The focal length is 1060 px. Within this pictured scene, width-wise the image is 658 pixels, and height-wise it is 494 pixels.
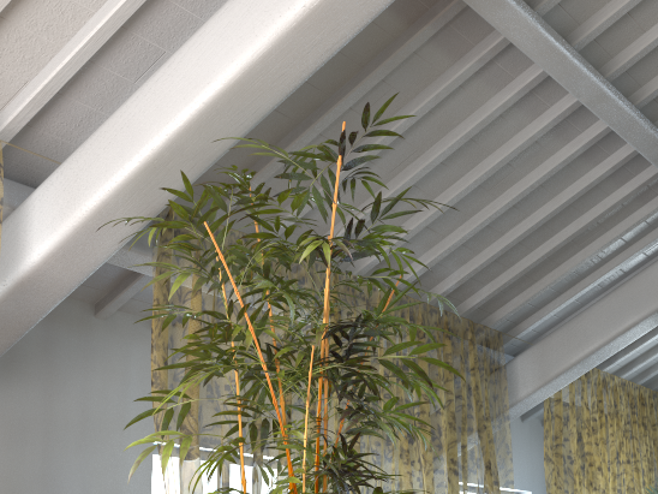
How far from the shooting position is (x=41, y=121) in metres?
4.51

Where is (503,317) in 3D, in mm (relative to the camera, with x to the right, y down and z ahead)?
(1261, 512, 7657)

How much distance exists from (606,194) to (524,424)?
3443mm

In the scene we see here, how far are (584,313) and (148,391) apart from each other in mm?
3264

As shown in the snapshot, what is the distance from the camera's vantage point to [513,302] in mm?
7610

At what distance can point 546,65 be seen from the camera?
506 centimetres

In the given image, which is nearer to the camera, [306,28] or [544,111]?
[306,28]

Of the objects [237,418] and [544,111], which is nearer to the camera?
[544,111]

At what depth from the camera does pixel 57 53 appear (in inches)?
167

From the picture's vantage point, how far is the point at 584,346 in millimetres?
7461

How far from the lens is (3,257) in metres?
4.40

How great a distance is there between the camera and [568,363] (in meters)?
7.50

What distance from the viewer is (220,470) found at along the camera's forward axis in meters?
4.01

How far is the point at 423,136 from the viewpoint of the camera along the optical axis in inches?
221

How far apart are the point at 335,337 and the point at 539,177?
9.78 feet

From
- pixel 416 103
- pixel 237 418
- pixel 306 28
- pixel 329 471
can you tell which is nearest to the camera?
pixel 329 471

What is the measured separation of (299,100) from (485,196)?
68.6 inches

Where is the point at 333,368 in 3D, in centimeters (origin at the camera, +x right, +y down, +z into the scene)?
(1, 43, 372)

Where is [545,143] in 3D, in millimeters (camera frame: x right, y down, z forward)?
(1239, -588, 6114)

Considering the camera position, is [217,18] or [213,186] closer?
[213,186]

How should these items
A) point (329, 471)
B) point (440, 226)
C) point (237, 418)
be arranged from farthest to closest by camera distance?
point (237, 418) > point (440, 226) > point (329, 471)

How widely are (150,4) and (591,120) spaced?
9.48 feet

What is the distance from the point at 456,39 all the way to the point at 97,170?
1.88 m
